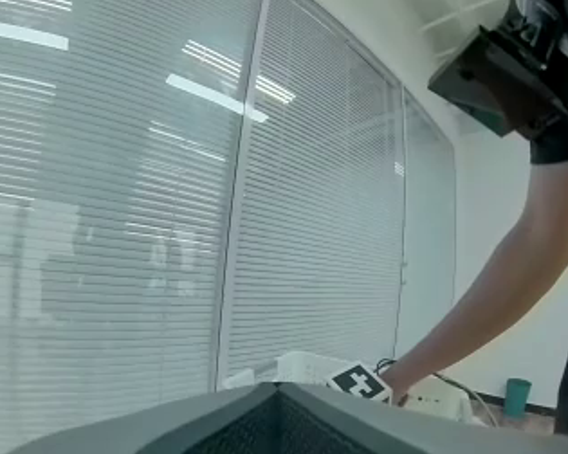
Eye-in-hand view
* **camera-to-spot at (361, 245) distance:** 1.23 meters
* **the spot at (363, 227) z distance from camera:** 1.24 meters
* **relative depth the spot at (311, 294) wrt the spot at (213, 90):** 0.18 meters
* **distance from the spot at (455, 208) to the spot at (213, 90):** 2.19 meters
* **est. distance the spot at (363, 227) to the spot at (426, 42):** 2.16 meters
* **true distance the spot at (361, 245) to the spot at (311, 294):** 0.38 meters
